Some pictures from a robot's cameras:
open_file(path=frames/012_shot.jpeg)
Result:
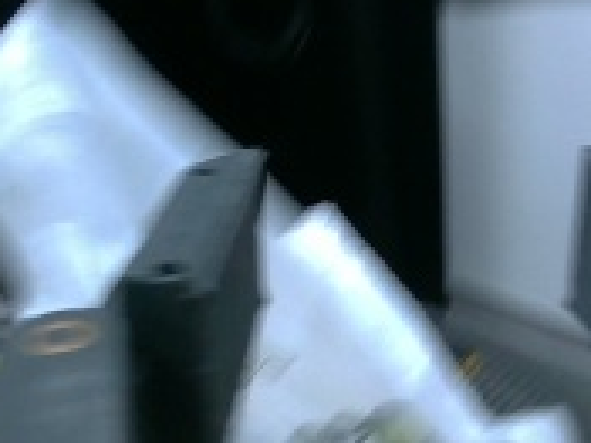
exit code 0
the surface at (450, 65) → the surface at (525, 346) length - 2.5 ft
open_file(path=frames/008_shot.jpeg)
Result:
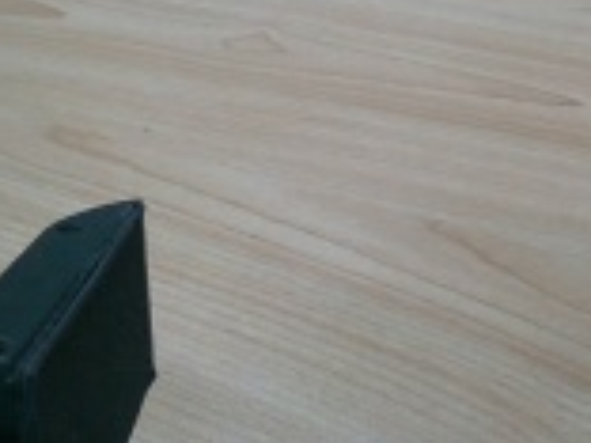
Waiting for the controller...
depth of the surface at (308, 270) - 0.7 ft
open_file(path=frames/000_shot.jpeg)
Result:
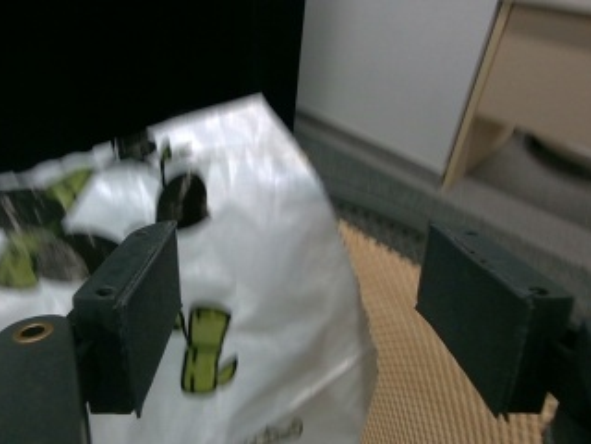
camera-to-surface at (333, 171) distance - 5.5 ft
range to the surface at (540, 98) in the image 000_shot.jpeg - 4.2 ft
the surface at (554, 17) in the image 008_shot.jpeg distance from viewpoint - 0.8 ft
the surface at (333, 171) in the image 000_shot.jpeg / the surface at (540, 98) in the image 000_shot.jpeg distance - 2.4 ft
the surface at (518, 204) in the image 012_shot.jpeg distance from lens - 6.0 ft
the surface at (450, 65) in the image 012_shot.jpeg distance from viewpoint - 6.1 ft
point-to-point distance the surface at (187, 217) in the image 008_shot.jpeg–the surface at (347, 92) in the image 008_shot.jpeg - 0.2 ft
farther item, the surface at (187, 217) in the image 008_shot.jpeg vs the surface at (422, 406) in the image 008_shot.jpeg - the surface at (187, 217) in the image 008_shot.jpeg
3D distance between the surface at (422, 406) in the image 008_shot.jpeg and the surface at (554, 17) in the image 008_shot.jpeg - 0.5 ft
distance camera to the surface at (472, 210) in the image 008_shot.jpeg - 0.7 ft
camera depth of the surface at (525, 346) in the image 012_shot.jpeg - 6.2 ft
